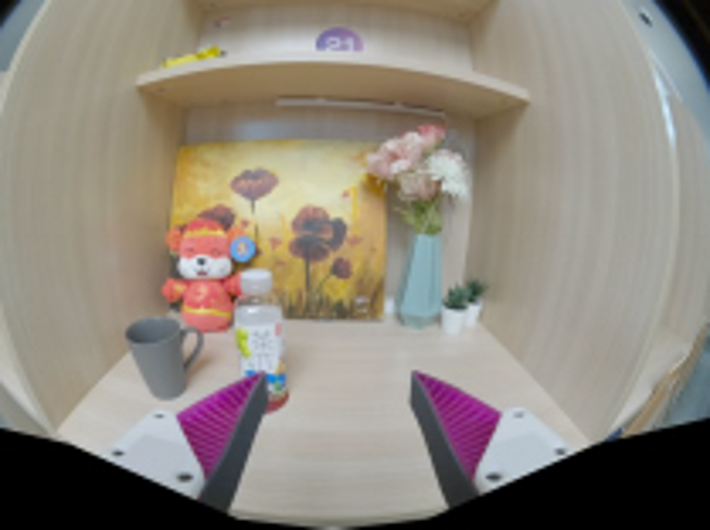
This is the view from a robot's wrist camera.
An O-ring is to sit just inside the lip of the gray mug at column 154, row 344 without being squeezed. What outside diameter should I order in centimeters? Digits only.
9

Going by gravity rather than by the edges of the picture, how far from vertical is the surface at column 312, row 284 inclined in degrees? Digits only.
12

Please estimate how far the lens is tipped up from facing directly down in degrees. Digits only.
76

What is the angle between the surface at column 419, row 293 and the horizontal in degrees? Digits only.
85

